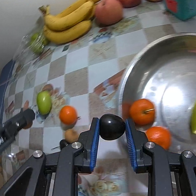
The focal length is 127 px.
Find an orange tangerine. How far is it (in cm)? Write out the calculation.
Position in the image: (68, 115)
Endpoints: (65, 105), (70, 125)
Size in the image = sqrt((70 - 65)**2 + (125 - 105)**2) = 21 px
Physical size ~ 3.7 cm
Depth = focal length * physical size / size in the image = 127 * 3.7 / 21 = 22.4 cm
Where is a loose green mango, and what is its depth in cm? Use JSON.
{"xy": [44, 101], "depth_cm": 25.4}
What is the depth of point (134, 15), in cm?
28.1
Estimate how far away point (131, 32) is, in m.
0.26
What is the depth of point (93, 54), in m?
0.28
